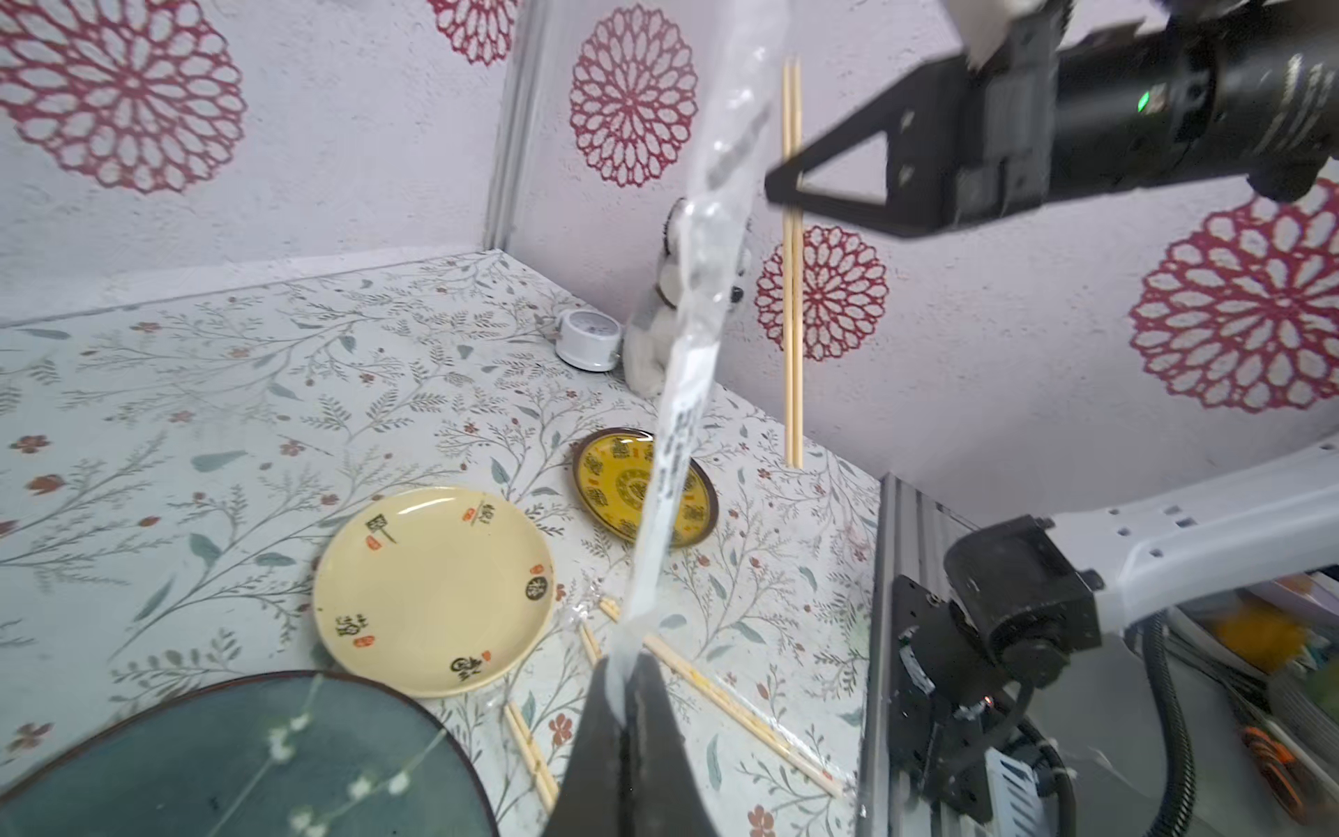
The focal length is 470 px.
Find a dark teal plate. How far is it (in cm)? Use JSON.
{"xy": [300, 754], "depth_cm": 22.2}
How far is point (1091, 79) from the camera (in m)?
0.179
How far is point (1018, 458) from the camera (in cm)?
60.8
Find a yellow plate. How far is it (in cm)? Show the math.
Location: (434, 573)
Endpoints: (434, 488), (434, 697)
Size in pixels = 697 − 488 = 209 px
Actual size ≈ 14.5 cm
Distance = focal length × actual size / size in pixels = 470 × 14.5 / 209 = 32.6 cm
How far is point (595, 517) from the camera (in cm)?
43.2
